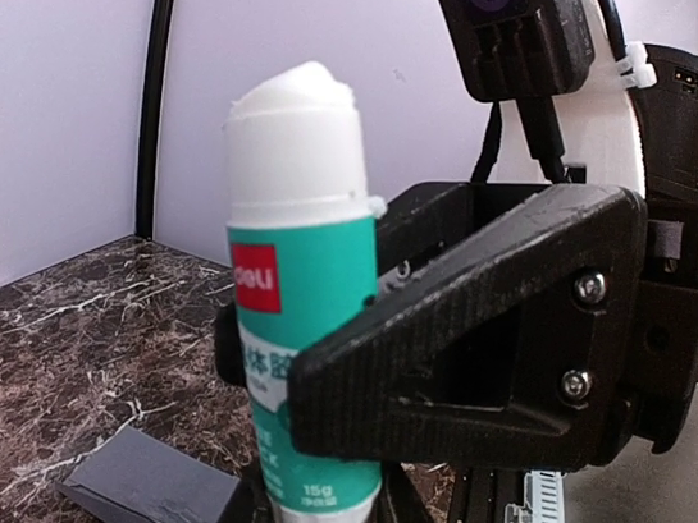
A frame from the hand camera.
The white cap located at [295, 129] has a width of 0.8 inches.
